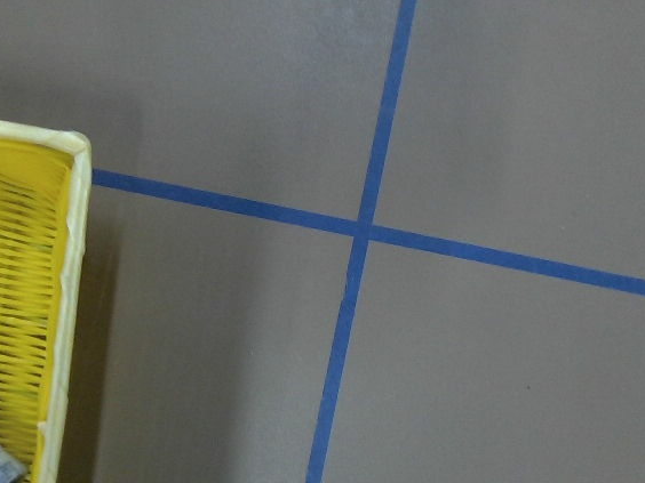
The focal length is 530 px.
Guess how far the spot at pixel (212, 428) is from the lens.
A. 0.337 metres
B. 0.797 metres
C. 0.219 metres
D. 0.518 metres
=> A
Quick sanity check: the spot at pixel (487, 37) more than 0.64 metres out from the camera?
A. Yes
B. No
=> B
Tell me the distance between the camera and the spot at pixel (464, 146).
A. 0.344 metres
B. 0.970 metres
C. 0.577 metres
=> A
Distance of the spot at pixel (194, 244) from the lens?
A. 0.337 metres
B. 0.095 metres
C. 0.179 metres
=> A
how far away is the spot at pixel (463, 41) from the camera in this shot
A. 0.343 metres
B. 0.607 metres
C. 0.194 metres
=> A
